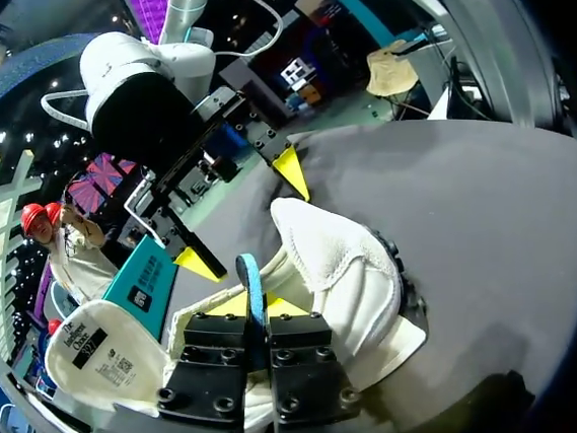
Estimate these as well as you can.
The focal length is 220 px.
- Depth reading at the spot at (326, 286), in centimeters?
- 9.5cm
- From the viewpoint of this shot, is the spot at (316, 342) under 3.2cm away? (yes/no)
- No
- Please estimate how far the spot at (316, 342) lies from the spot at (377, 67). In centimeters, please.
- 229.6cm
